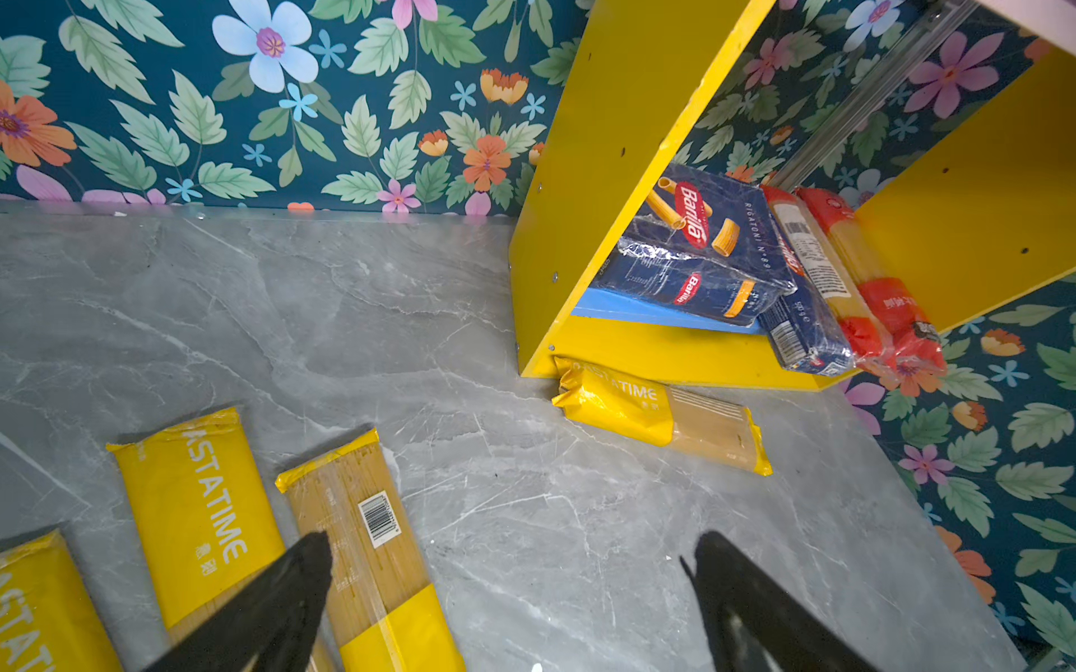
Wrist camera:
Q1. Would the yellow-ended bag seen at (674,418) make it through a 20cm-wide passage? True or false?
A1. True

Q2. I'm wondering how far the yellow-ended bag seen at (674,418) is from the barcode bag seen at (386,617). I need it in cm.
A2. ~35.7cm

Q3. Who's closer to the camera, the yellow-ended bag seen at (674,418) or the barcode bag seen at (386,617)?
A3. The barcode bag

